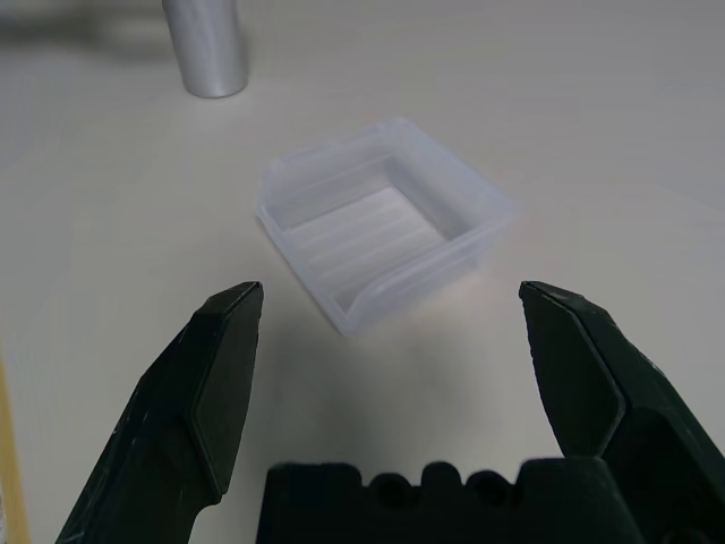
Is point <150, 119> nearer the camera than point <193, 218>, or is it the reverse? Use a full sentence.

For point <150, 119> versus point <193, 218>, closer to the camera is point <193, 218>.

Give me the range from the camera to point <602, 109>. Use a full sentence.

The z-distance from the camera to point <602, 109> is 40.5 cm.

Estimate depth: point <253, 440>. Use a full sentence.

The image puts point <253, 440> at a depth of 20.9 cm.

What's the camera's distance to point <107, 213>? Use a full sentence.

The camera sees point <107, 213> at a depth of 30.3 cm.

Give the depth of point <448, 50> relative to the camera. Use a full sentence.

The camera sees point <448, 50> at a depth of 47.6 cm.

